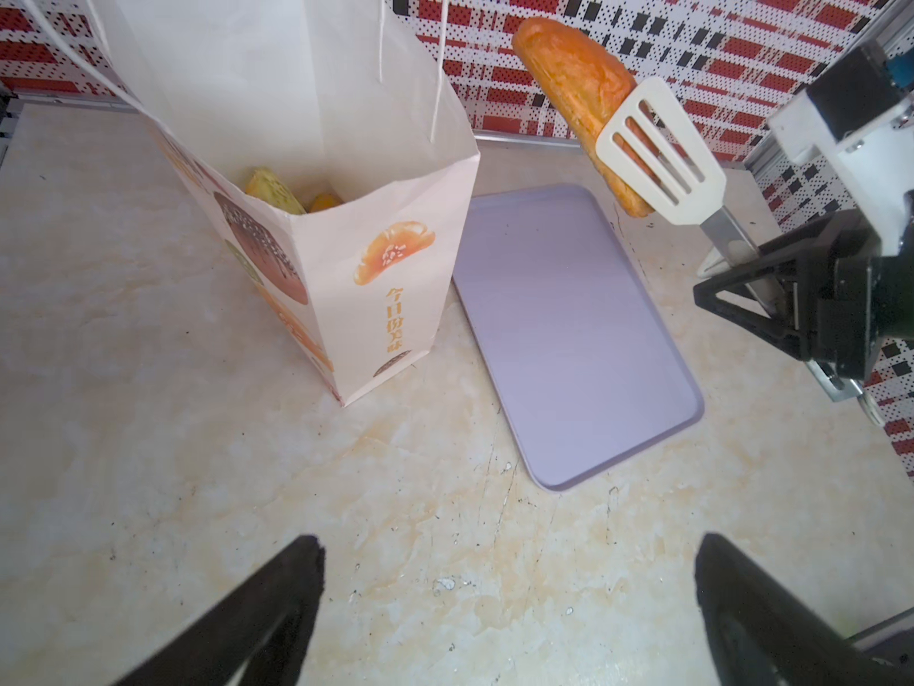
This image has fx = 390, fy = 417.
### What's the physical length of the lilac tray?
14.9 inches.

### Which one's further back, the cream paper bag or the lilac tray?
The lilac tray.

